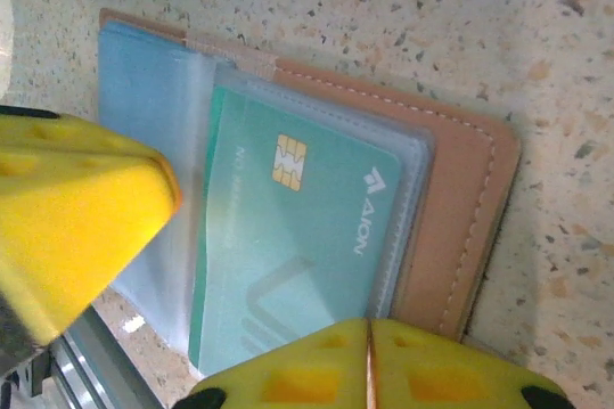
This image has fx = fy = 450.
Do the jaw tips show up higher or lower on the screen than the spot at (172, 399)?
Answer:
higher
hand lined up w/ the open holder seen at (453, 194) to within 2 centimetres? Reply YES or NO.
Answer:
NO
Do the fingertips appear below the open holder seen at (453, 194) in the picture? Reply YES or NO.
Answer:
YES
